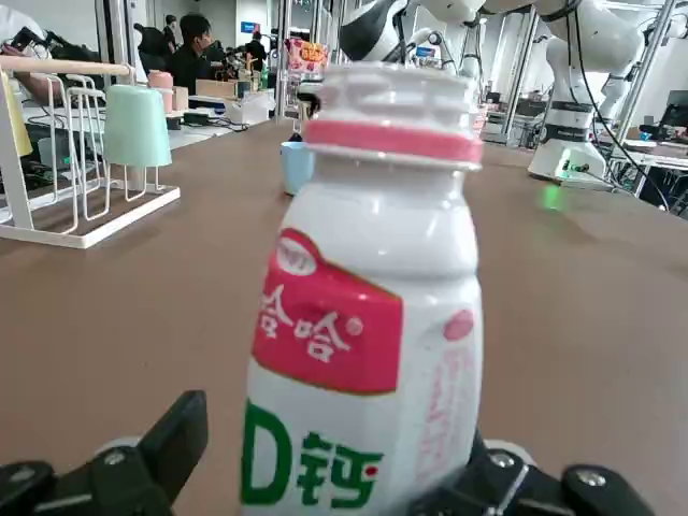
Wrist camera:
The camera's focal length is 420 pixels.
1. What depth would a depth sensor at the camera report for point (524, 195)? Tell me briefly.
Close to 94.9 centimetres.
2. What depth would a depth sensor at the camera report for point (314, 223)? Tell me briefly.
Close to 8.6 centimetres.
3. What depth would a depth sensor at the camera report for point (112, 216)? Tell me briefly.
Close to 53.8 centimetres.
4. What depth would a depth sensor at the camera report for point (369, 307)? Tell me briefly.
Close to 8.2 centimetres.
5. What depth would a depth sensor at the camera report for point (89, 230)? Tell me briefly.
Close to 48.7 centimetres.
6. What depth would a depth sensor at the camera report for point (486, 335)? Tell me briefly.
Close to 37.4 centimetres.
7. Looking at this photo, what's the depth of point (357, 245)? Tell me briefly.
The depth is 8.3 centimetres.
8. Point (89, 230) to point (112, 216), how far? Tell me briefly.
approx 5.6 centimetres
